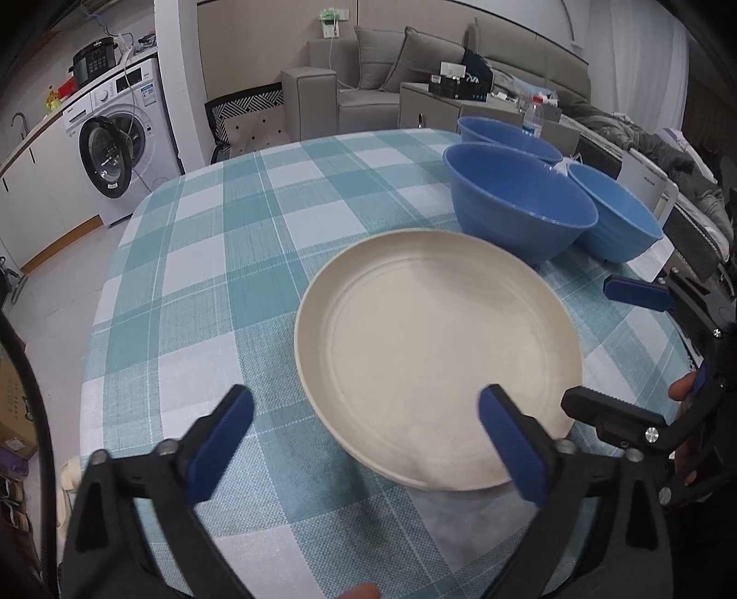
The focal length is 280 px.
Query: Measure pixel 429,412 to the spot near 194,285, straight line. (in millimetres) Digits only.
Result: 240
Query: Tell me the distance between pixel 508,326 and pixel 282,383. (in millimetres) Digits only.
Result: 179
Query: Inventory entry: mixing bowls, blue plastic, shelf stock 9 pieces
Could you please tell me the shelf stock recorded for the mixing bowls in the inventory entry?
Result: 9 pieces
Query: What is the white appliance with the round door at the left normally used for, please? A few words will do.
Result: Washing clothes
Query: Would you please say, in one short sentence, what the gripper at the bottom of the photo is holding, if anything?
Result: The gripper is not holding anything.
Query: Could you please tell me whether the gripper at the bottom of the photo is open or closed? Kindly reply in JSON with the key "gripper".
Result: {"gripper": "open"}
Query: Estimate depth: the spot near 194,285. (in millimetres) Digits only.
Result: 242
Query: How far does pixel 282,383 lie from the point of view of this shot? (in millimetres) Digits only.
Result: 187
